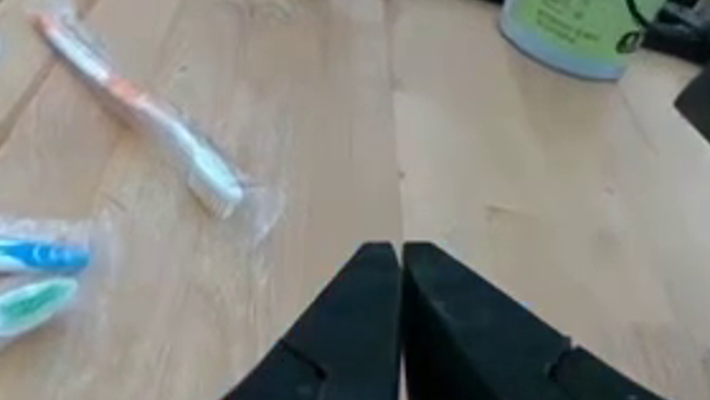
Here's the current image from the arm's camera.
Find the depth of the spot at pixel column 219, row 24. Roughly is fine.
506 mm
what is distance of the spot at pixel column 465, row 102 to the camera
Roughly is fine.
525 mm
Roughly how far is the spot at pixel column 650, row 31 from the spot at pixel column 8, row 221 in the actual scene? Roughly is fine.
575 mm
